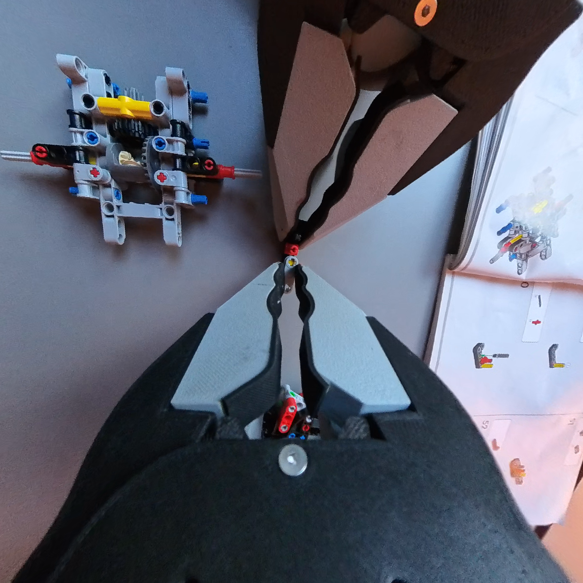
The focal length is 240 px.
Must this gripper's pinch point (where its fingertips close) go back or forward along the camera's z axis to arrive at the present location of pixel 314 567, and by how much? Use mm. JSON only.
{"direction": "back", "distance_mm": 115}

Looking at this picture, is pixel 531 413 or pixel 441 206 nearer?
pixel 441 206

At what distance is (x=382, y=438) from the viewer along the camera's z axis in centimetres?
5.8

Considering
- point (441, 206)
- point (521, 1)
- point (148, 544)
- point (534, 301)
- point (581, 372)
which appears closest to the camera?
point (148, 544)

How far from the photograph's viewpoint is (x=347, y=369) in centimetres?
7.4

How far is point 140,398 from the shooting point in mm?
65

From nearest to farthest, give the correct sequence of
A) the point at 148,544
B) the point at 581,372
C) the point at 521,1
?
1. the point at 148,544
2. the point at 521,1
3. the point at 581,372

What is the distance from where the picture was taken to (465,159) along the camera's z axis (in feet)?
0.565

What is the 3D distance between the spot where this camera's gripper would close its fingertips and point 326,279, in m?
0.037

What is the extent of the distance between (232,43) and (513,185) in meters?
0.201

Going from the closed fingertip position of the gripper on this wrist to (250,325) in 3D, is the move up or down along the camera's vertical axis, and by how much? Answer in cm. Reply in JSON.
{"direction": "down", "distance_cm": 2.7}

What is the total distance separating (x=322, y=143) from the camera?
104 mm

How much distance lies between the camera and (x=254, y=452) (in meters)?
0.051

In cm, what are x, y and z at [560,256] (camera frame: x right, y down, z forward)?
(19.3, -2.5, 17.6)

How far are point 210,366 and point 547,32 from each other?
0.477 ft

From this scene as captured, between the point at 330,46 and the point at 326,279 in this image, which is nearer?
the point at 330,46

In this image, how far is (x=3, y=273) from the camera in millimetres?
150

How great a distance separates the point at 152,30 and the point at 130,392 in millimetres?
187

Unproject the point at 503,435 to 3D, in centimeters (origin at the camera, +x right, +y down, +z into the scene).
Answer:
(19.8, 13.4, 22.8)

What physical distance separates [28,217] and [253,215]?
132 millimetres

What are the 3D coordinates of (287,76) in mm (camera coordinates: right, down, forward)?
(-1, -77, 87)

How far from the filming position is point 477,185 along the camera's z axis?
0.167 metres

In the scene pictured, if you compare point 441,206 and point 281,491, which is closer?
point 281,491

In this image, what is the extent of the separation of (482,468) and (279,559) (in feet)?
0.147

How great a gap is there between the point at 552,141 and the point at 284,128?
0.640ft

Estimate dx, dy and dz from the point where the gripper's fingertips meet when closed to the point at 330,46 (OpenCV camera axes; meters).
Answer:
(0.013, -0.067, -0.072)

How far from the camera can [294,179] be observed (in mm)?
118
